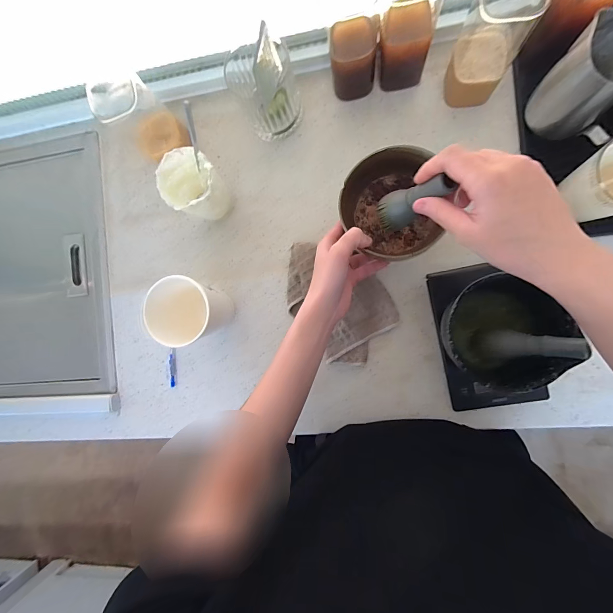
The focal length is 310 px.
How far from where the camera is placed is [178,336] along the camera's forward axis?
0.398 metres

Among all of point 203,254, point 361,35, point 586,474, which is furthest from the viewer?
point 586,474

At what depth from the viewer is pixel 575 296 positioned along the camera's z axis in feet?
0.716

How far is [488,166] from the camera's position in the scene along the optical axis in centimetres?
22.1

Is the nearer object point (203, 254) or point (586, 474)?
point (203, 254)

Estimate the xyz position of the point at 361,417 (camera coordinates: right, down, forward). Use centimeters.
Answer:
(7.9, 16.0, 44.2)

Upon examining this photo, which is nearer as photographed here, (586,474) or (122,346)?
(122,346)

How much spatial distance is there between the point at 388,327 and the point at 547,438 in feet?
3.636

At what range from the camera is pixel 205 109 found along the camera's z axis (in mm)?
494

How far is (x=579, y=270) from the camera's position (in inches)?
8.33

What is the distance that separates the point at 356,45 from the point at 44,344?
0.929 metres

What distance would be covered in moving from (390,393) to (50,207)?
0.928 m

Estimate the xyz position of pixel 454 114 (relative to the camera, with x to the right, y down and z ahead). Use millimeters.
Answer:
(208, -269, 429)

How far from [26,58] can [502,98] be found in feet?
4.538

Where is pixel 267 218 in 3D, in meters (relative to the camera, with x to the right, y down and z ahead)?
(-0.060, -0.136, 0.473)

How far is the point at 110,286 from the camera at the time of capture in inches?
20.22

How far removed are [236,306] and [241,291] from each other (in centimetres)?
2.4

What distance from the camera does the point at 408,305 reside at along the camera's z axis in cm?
43.9

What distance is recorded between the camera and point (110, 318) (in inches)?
20.17

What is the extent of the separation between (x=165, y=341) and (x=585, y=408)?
0.550m

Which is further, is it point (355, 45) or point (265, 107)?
point (265, 107)

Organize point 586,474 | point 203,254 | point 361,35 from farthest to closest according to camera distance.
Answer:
1. point 586,474
2. point 203,254
3. point 361,35

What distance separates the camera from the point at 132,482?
4.608 ft
